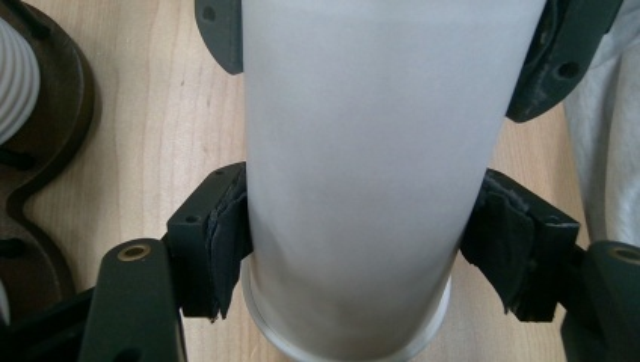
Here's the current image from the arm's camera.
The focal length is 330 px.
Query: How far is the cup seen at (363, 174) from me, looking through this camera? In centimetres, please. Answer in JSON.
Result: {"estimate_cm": 6}
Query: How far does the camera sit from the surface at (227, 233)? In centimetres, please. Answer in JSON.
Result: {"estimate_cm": 8}
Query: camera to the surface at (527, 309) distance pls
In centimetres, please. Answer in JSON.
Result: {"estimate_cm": 7}
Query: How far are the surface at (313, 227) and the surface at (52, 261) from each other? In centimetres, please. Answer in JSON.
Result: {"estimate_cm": 14}
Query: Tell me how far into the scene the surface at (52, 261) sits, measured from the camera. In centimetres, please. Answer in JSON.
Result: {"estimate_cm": 14}
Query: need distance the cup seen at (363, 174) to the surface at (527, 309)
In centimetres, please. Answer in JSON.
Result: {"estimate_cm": 5}
